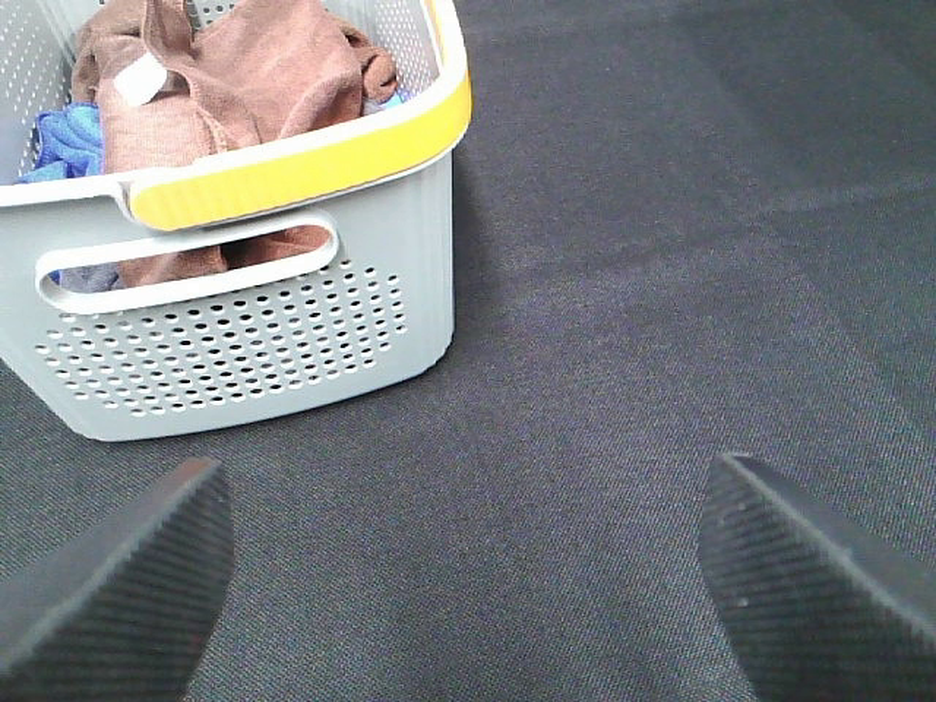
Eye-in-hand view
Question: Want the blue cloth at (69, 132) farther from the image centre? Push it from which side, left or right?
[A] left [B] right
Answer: [B]

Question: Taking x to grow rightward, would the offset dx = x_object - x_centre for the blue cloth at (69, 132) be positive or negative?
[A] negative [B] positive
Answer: [A]

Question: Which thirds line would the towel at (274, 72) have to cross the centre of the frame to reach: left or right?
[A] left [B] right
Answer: [B]

